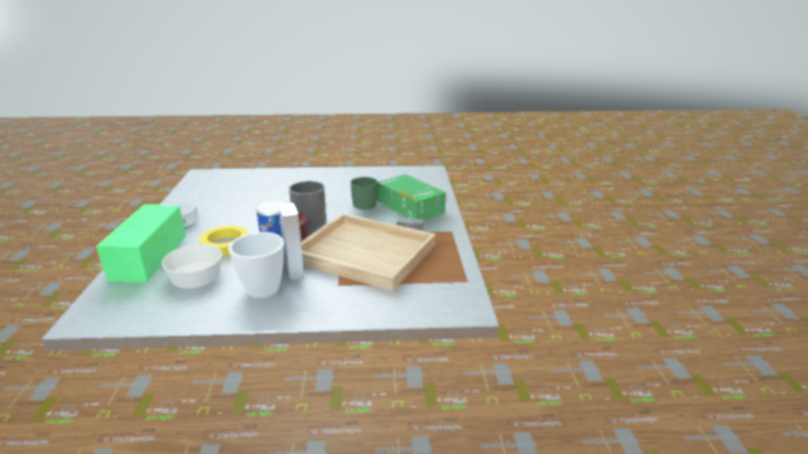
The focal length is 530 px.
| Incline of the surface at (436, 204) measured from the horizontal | 90 deg |
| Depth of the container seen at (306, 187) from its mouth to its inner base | 8.3 centimeters |
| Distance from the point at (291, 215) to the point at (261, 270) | 11.9 centimeters |
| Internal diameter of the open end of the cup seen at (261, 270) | 9.4 centimeters |
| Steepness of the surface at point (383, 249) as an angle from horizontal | 0 deg |
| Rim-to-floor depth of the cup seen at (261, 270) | 9.8 centimeters |
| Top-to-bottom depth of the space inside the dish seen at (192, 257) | 3.7 centimeters |
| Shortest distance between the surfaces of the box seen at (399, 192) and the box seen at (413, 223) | 3.0 centimeters |
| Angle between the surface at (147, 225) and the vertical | 90 deg |
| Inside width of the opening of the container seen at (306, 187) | 7.9 centimeters |
